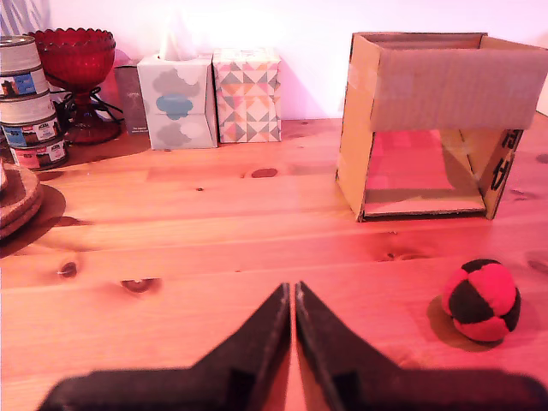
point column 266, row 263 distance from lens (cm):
36.8
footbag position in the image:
column 479, row 300
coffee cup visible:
No
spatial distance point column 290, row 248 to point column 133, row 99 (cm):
40.9
